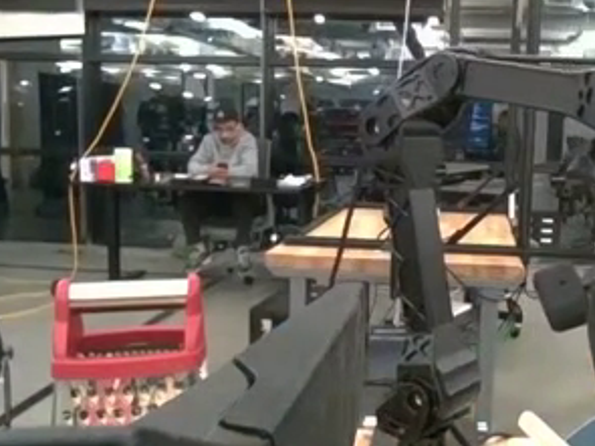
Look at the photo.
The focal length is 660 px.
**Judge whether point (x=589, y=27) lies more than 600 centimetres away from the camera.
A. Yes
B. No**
B

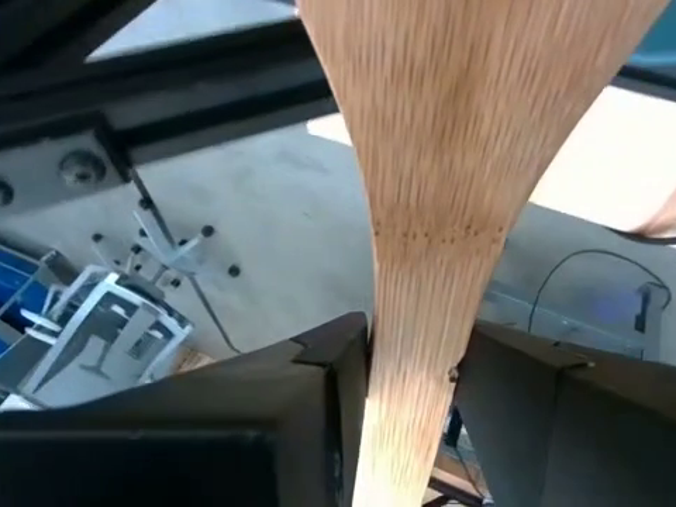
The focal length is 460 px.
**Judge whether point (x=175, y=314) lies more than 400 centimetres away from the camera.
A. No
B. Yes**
A

